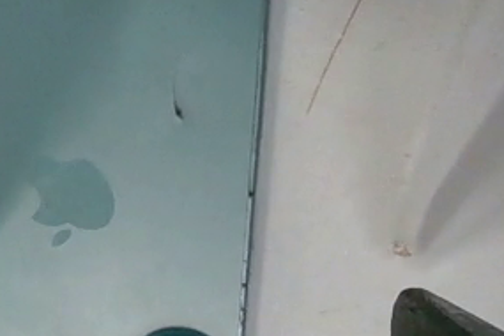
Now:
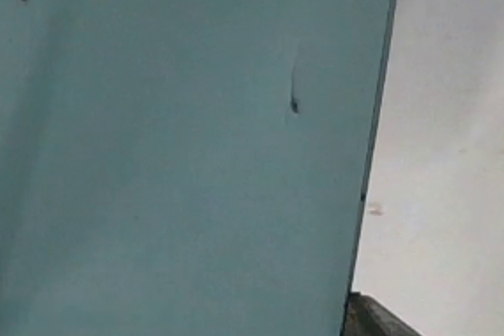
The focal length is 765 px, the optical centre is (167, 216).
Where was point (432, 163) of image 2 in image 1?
[477, 189]
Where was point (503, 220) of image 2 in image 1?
out of view
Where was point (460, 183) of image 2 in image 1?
out of view
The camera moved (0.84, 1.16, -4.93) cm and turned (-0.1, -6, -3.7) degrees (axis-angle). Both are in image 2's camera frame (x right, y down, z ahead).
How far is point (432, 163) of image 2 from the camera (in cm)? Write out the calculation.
Match in image 1: (477, 189)
Lens distortion: small
With the camera's turn undone = (477, 189) rotated by (0.1, 6, 3.7) degrees = (576, 210)
Disparity in x = 576 - 432 = 144 px
Pixels from centre = 576 - 167 = 409 px
Depth = (focal length · move right - pixels from centre · move ahead) / disparity = (765 · 0.84 - 409 · (-4.93)) / 144 = (642.6 - (-2016.37)) / 144 = 2658.97 / 144 = 18.5 cm
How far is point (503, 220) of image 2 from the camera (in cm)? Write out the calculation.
Match in image 1: out of view, so can't triangulate
Depth ≈ 18.8 cm
